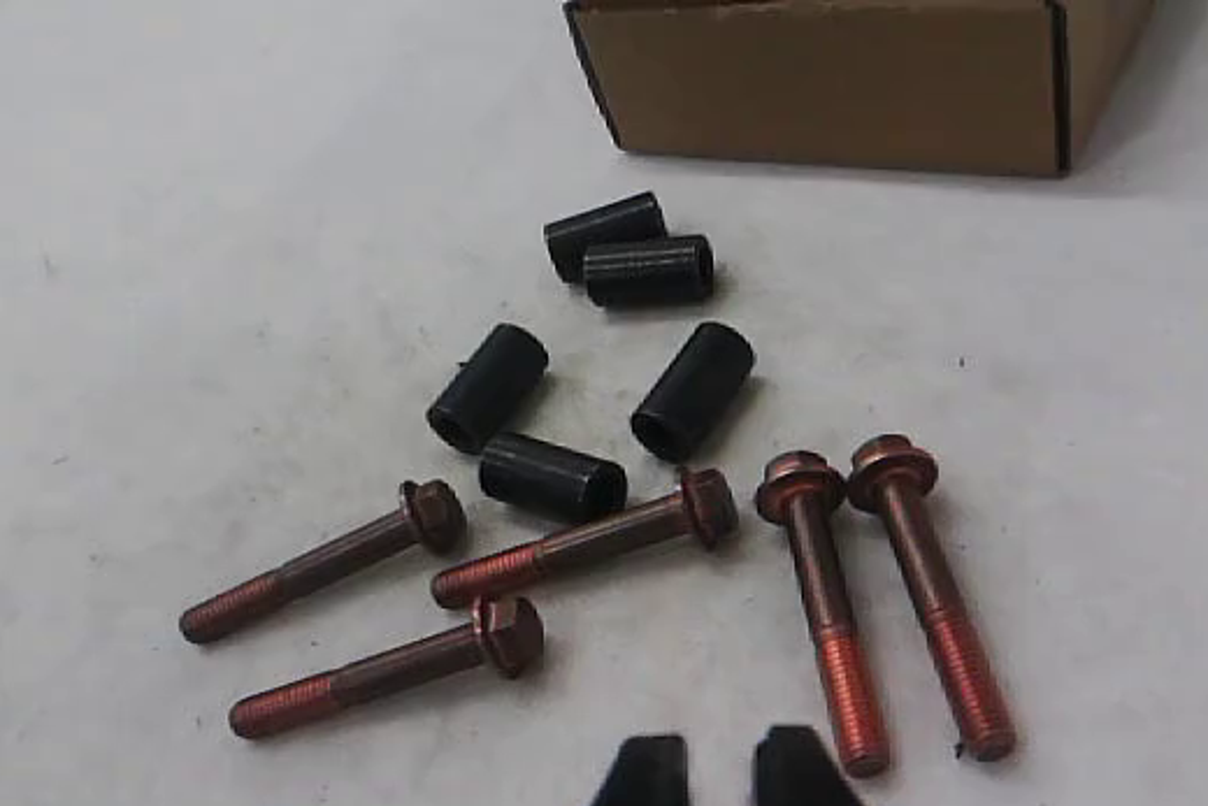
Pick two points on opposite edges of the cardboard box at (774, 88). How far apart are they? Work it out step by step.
True span ~ 15.7 cm
Endpoints: (593, 88), (1111, 88)
Span in the image = 1111 - 593 = 518 px
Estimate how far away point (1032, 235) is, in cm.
30.4
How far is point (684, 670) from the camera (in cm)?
24.4
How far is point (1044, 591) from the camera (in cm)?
23.3
